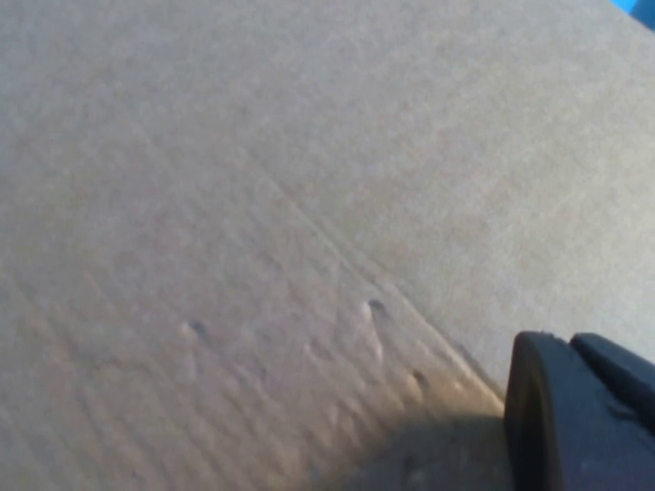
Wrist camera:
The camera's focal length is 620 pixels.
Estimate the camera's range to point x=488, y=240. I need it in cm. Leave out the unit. 14.0
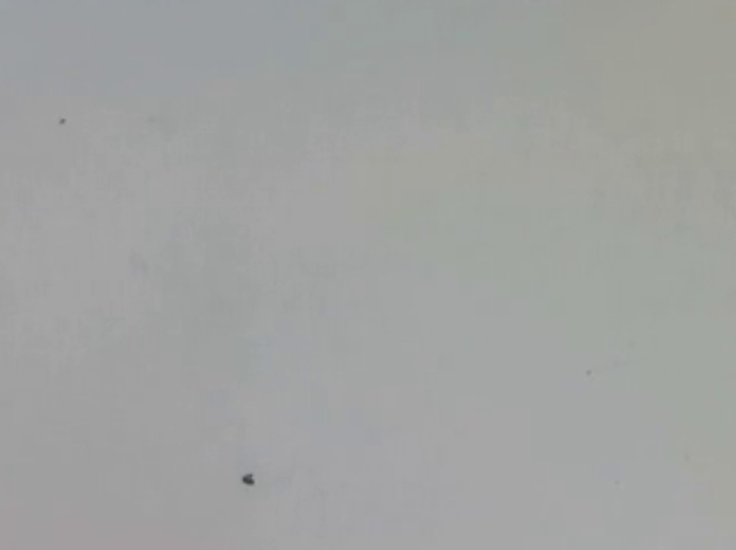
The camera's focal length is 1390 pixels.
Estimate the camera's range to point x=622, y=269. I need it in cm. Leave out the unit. 28.0
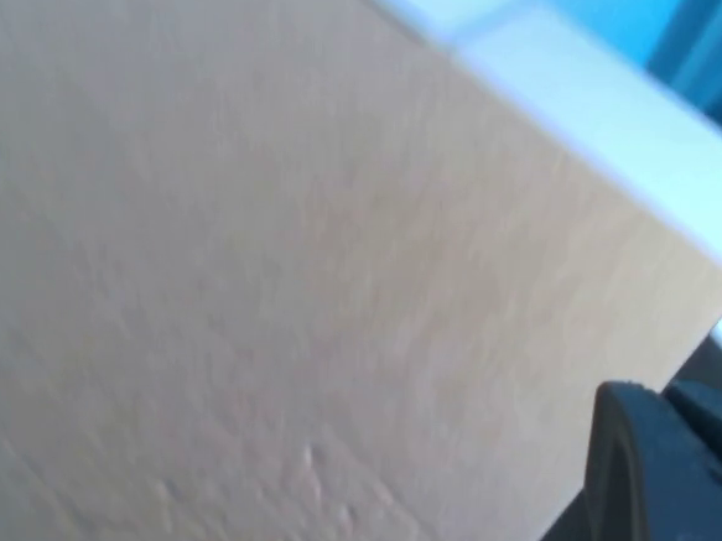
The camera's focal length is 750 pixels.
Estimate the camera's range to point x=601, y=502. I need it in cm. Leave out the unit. 11.0
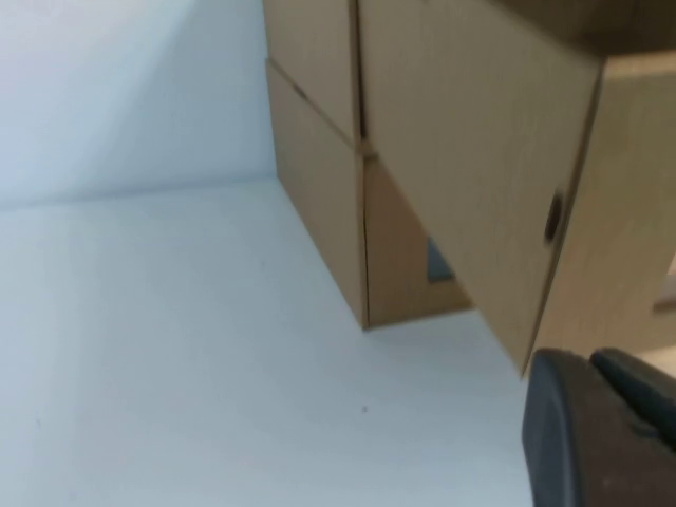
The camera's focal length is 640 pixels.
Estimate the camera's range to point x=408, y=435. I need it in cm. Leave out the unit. 32.6
